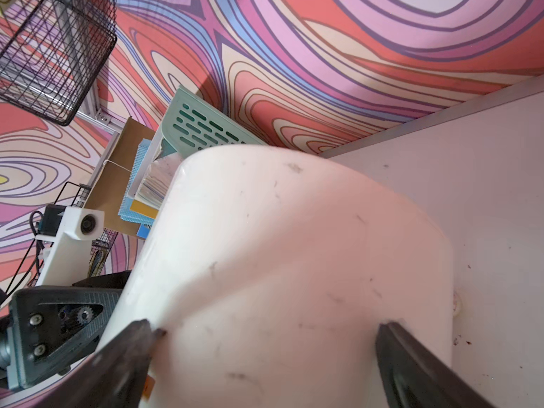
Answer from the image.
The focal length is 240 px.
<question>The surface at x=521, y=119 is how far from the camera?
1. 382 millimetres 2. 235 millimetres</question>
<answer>2.</answer>
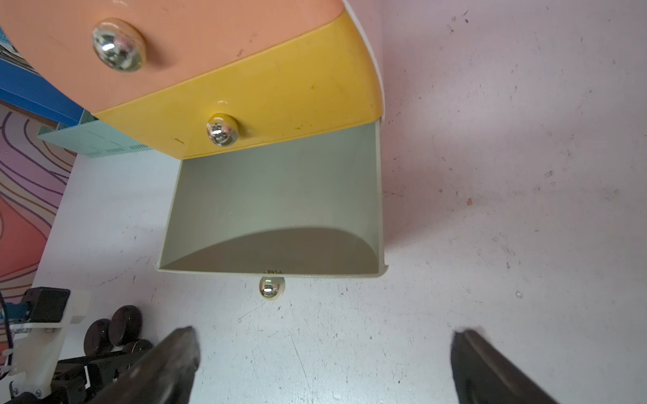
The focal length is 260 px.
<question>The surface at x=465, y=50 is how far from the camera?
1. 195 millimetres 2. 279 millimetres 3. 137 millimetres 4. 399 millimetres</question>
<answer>2.</answer>
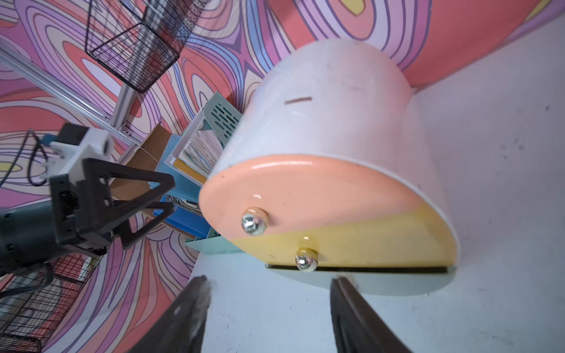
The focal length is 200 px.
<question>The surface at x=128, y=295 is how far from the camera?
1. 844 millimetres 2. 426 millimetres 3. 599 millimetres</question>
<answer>3.</answer>
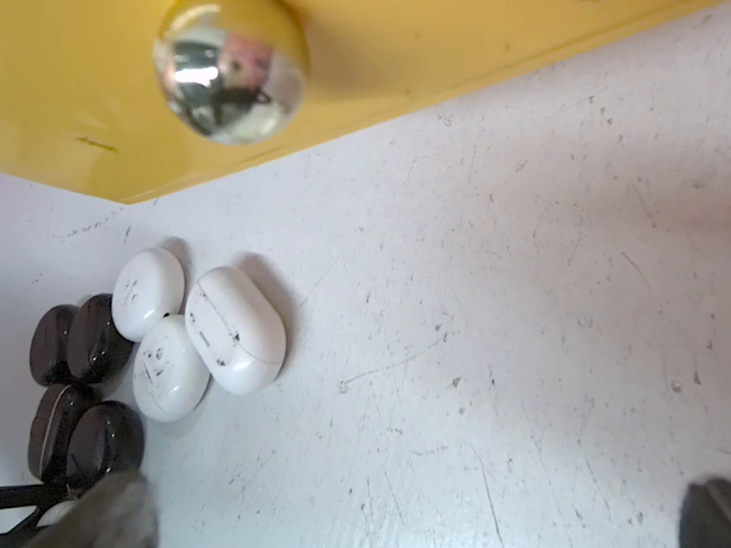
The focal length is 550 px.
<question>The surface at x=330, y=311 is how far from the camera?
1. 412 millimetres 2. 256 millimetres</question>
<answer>2.</answer>
